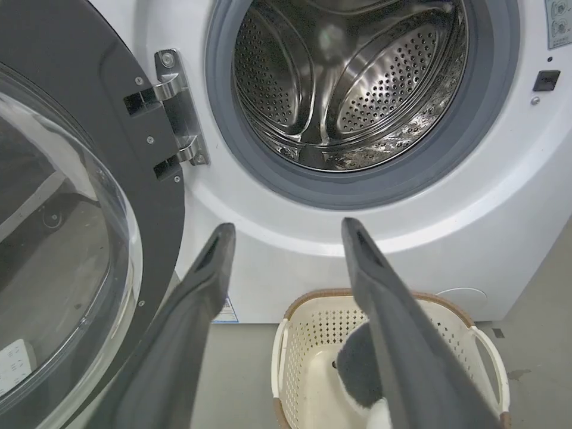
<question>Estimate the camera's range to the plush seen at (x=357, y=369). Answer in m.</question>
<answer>Approximately 0.447 meters</answer>
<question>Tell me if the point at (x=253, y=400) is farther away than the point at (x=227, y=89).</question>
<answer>Yes</answer>
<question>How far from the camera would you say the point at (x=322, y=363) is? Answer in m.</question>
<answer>Approximately 0.562 meters</answer>
